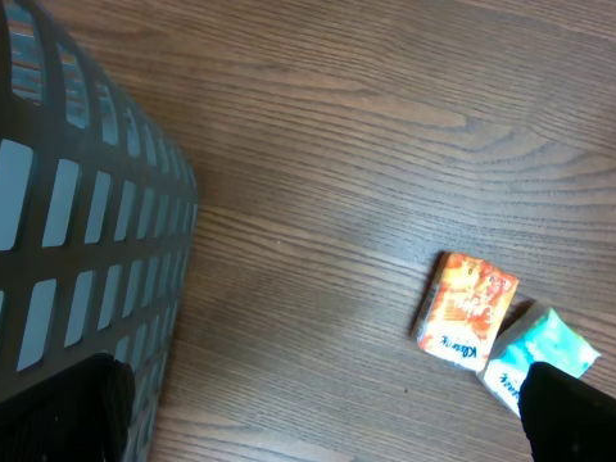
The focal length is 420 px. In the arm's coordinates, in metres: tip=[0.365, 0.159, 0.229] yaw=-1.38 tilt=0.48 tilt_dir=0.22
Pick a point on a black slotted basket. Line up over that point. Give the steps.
Black slotted basket: pixel (54, 194)
Where the gripper would land: (327, 283)
Offset right in the image ~ -0.078 m
Offset up in the image ~ 0.045 m
Image right, in the arm's axes = (cos(yaw), sin(yaw)) = (cos(-1.38), sin(-1.38)) = (0.190, -0.982)
Image up, in the arm's axes = (-sin(yaw), cos(yaw)) = (0.982, 0.190)
Move = offset right * image right + offset up * image up = -0.078 * (0.190, -0.982) + 0.045 * (0.982, 0.190) = (0.029, 0.085) m
Target = tip + move = (0.365, 0.159) + (0.029, 0.085) = (0.394, 0.244) m
Length of the move = sqrt(0.029**2 + 0.085**2) = 0.090 m
Lined up to begin with (within 0.02 m)? 0.090 >= 0.02, so no
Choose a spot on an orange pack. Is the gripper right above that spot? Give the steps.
Orange pack: pixel (470, 295)
Where the gripper would land: (327, 283)
Offset right in the image ~ 0.105 m
Offset up in the image ~ -0.006 m
Image right, in the arm's axes = (cos(yaw), sin(yaw)) = (cos(-1.38), sin(-1.38)) = (0.190, -0.982)
Image up, in the arm's axes = (-sin(yaw), cos(yaw)) = (0.982, 0.190)
Move = offset right * image right + offset up * image up = 0.105 * (0.190, -0.982) + (-0.006) * (0.982, 0.190) = (0.014, -0.104) m
Target = tip + move = (0.365, 0.159) + (0.014, -0.104) = (0.379, 0.055) m
Length of the move = sqrt(0.014**2 + (-0.104)**2) = 0.105 m
Lined up (within 0.02 m)? 0.105 >= 0.02, so no
